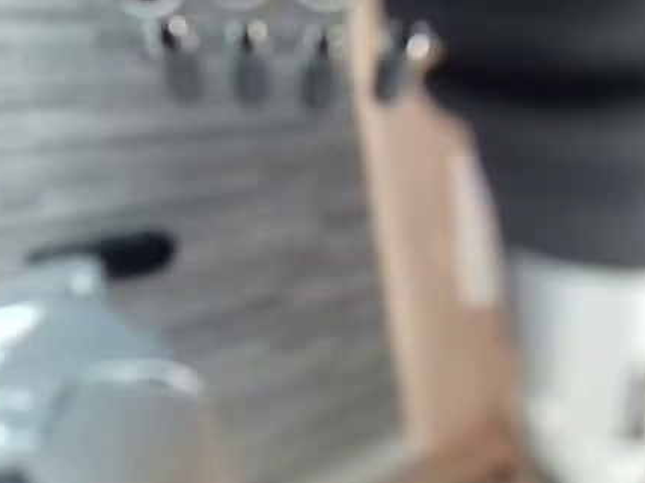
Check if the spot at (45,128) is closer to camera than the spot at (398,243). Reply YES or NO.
YES
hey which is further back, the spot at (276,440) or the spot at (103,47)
the spot at (276,440)
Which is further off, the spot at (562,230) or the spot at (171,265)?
the spot at (171,265)
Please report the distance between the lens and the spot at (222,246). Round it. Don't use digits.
sixty-one centimetres
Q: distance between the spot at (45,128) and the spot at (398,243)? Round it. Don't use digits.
forty-seven centimetres
